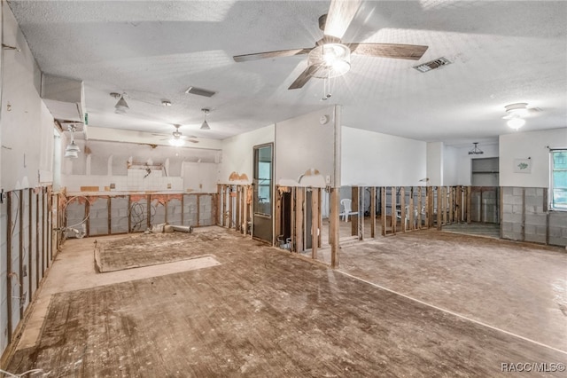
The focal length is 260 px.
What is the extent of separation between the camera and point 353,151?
6.57m

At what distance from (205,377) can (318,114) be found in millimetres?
4233

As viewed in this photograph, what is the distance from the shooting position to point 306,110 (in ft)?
16.2

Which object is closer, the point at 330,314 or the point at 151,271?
the point at 330,314

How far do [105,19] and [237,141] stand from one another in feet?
18.0

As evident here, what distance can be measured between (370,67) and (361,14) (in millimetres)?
1110

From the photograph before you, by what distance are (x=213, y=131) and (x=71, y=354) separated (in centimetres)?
588

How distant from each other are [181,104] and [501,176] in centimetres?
816

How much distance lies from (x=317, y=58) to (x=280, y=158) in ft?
12.8

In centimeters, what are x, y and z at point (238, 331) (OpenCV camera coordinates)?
(-42, 135, 250)

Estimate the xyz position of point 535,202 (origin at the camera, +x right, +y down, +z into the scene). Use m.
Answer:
(6.29, 0.34, 6.57)

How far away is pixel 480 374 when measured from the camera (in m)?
1.97

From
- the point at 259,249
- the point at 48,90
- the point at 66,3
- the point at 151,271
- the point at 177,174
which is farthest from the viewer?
the point at 177,174

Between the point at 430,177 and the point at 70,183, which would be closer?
the point at 70,183

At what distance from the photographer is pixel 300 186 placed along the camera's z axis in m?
5.30

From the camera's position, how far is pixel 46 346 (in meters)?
2.27

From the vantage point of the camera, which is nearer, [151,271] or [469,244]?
[151,271]

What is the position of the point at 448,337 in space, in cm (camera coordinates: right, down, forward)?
(152, 137, 243)

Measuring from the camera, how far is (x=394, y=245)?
6.08m

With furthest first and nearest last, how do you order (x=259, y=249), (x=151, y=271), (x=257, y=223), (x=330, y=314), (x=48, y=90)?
(x=257, y=223) → (x=259, y=249) → (x=151, y=271) → (x=48, y=90) → (x=330, y=314)

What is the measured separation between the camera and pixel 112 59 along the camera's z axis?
2961 millimetres

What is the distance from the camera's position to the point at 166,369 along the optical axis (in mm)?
1992

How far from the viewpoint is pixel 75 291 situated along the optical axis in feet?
11.1
